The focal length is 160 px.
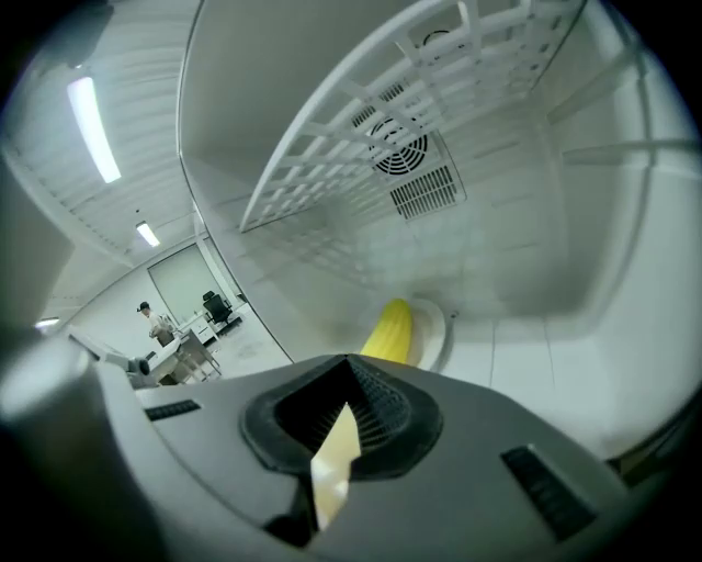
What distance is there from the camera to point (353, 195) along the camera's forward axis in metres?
0.26

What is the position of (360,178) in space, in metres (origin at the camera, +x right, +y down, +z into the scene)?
(0.015, -0.157, 0.237)

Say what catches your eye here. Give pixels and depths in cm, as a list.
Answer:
- corn (391, 330): 19.6 cm

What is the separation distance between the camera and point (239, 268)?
0.650 ft

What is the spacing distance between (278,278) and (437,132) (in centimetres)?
28.4

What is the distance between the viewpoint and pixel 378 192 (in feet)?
0.78

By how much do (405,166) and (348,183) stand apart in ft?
0.32

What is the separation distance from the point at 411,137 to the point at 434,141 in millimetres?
32

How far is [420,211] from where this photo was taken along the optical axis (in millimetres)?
215

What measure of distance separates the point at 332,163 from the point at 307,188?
0.183 ft

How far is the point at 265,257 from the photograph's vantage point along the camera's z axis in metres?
0.22

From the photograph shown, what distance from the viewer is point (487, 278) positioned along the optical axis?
7.72 inches

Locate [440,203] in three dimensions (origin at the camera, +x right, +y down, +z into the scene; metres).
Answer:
(0.119, -0.099, 0.194)

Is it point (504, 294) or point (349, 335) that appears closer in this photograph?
point (504, 294)

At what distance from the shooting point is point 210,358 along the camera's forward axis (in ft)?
6.69

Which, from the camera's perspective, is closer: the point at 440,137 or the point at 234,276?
the point at 440,137

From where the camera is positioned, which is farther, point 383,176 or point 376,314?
point 376,314

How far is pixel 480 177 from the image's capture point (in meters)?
0.15
